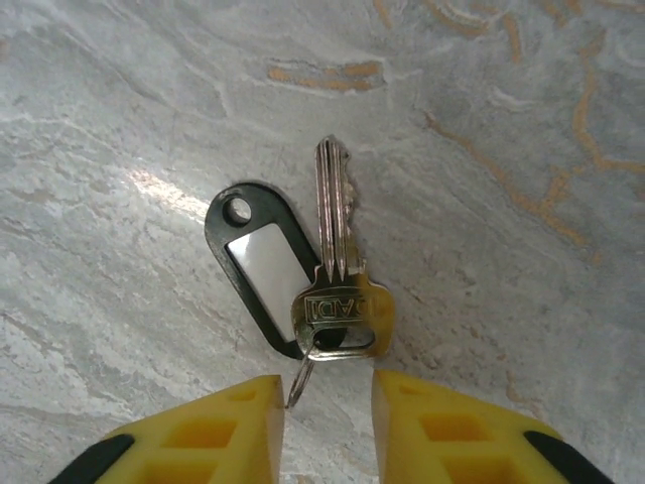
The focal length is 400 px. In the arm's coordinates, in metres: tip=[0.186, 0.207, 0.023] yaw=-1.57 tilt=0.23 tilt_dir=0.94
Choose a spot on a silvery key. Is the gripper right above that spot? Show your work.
Silvery key: pixel (338, 272)
Where the gripper would land: (335, 363)
Error right in the picture ≈ 0.001 m
Error up in the picture ≈ 0.028 m
Picture right, in the arm's axes = (cos(yaw), sin(yaw)) = (cos(-1.57), sin(-1.57)) = (0.001, -1.000)
Picture up, in the arm's axes = (-sin(yaw), cos(yaw)) = (1.000, 0.001)
Move = error right × picture right + error up × picture up = 0.001 × (0.001, -1.000) + 0.028 × (1.000, 0.001) = (0.028, -0.001) m
Goal = tip + move = (0.186, 0.207) + (0.028, -0.001) = (0.214, 0.206) m
Distance to move = √(0.028² + (-0.001)²) = 0.028 m
Lined up (within 0.02 m)? 0.028 ≥ 0.02, so no
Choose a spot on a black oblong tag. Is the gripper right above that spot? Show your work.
Black oblong tag: pixel (257, 267)
Where the gripper would land: (335, 363)
Error right in the picture ≈ -0.019 m
Error up in the picture ≈ 0.027 m
Picture right, in the arm's axes = (cos(yaw), sin(yaw)) = (cos(-1.57), sin(-1.57)) = (0.001, -1.000)
Picture up, in the arm's axes = (-sin(yaw), cos(yaw)) = (1.000, 0.001)
Move = error right × picture right + error up × picture up = -0.019 × (0.001, -1.000) + 0.027 × (1.000, 0.001) = (0.027, 0.019) m
Goal = tip + move = (0.186, 0.207) + (0.027, 0.019) = (0.213, 0.226) m
Distance to move = √(0.027² + 0.019²) = 0.033 m
Lined up (within 0.02 m)? 0.033 ≥ 0.02, so no
